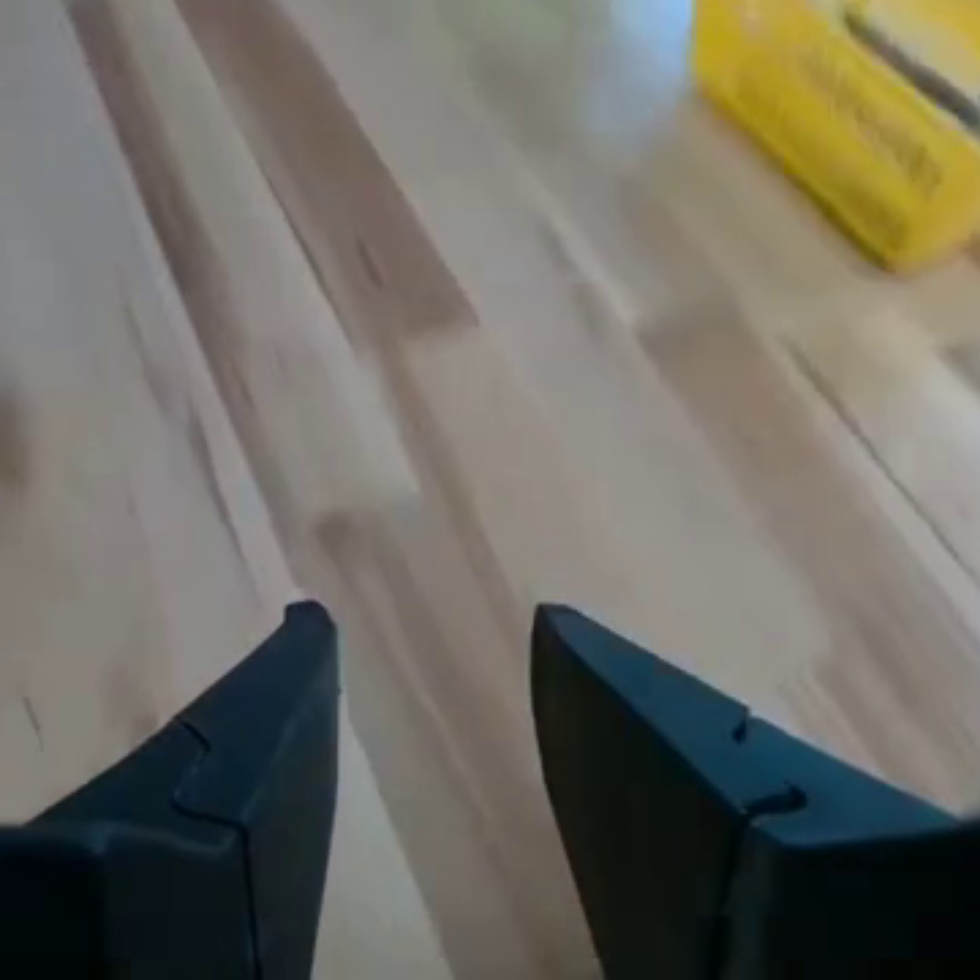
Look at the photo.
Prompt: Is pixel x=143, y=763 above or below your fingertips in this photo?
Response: Below.

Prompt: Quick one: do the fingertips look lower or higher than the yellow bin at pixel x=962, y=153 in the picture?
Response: Lower.

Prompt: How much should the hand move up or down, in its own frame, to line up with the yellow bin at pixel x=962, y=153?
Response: Up: 5.9 centimeters.

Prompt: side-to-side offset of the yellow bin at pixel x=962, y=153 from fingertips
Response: Right: 16.7 centimeters.

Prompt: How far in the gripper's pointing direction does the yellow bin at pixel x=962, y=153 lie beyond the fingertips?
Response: 18.4 centimeters.

